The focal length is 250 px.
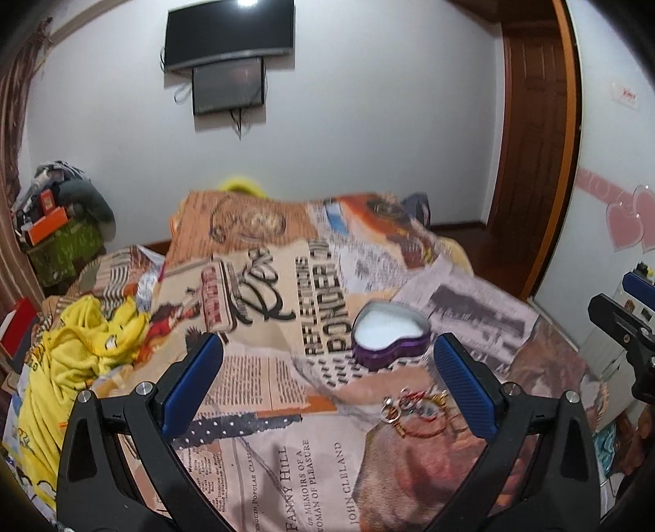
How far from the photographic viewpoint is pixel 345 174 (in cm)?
154.2

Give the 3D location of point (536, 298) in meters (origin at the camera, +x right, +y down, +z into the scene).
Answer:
(1.157, 0.189, 1.030)

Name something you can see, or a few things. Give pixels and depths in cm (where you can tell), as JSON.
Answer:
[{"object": "jewelry", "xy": [417, 413], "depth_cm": 21.7}, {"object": "heart tin", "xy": [390, 334], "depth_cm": 29.8}, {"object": "bed", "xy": [266, 409], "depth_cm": 20.0}, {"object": "wooden door", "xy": [532, 143]}, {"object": "printed blanket", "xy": [286, 286], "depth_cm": 41.4}, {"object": "yellow garment", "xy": [82, 348]}]

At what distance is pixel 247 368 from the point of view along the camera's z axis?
242 millimetres

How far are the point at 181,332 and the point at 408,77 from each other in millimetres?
1800

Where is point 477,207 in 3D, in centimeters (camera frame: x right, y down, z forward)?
(138.4, -52.8, 200.7)

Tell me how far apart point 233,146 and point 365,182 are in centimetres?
87.6

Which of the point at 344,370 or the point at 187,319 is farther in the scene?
the point at 187,319

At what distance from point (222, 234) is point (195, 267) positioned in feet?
0.402

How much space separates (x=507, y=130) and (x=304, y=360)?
2.305m

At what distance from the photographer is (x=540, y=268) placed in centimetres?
95.8

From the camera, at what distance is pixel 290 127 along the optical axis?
129.7 centimetres

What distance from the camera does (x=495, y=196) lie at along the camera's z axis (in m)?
1.839

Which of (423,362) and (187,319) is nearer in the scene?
(423,362)

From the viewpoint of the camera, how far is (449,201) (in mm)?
1884

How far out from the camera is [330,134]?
1380mm

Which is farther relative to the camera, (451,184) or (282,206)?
(451,184)

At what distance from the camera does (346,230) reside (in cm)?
75.8
